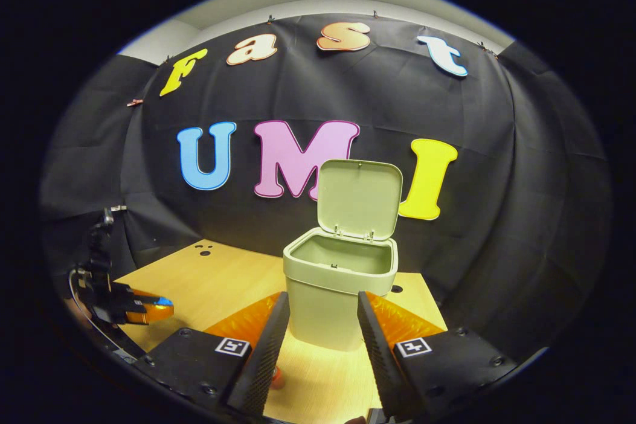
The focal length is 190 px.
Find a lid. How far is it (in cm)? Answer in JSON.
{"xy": [360, 184], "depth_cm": 42.7}
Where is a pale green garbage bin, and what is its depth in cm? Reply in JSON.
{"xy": [340, 260], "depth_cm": 51.1}
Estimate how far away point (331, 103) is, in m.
0.521
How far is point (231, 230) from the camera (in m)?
0.793
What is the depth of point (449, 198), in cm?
55.8
